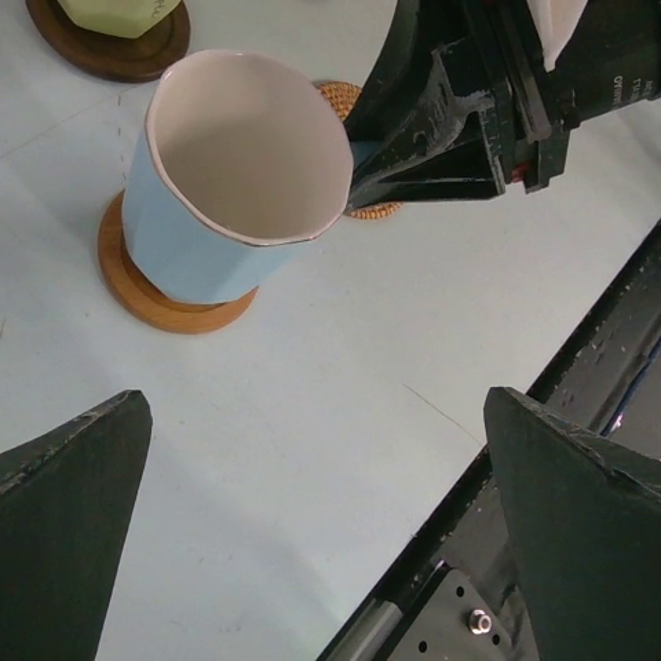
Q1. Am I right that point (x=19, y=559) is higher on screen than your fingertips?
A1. No.

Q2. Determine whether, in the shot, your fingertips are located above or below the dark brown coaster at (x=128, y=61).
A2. The fingertips appear below the dark brown coaster at (x=128, y=61) in the shot.

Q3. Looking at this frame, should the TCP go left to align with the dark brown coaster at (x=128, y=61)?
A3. Yes.

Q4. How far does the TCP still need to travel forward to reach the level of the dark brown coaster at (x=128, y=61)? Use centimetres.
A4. Looks like 24.6 centimeters.

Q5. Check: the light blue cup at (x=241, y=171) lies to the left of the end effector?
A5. Yes.

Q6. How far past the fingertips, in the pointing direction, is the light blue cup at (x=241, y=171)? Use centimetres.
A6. About 14.4 centimeters along the axis.

